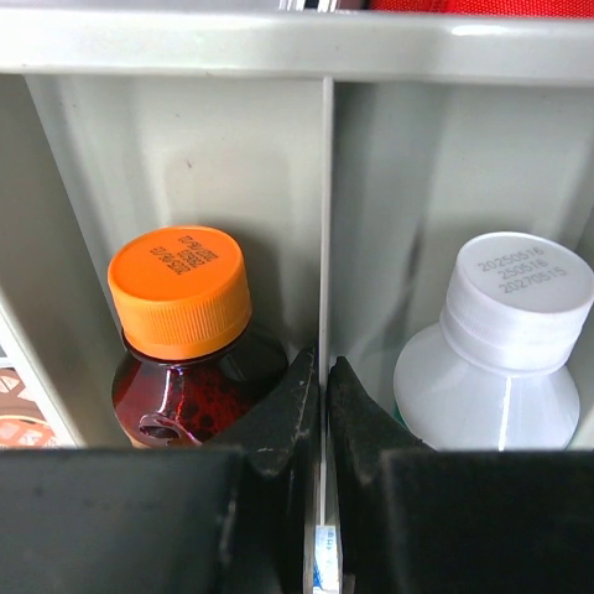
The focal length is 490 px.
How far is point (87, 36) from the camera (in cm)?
8.0
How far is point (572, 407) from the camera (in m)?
0.139
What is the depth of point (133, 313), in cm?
11.7
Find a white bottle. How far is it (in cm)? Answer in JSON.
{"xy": [484, 383], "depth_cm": 12.6}
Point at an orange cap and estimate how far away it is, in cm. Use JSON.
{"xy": [180, 290], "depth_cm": 11.6}
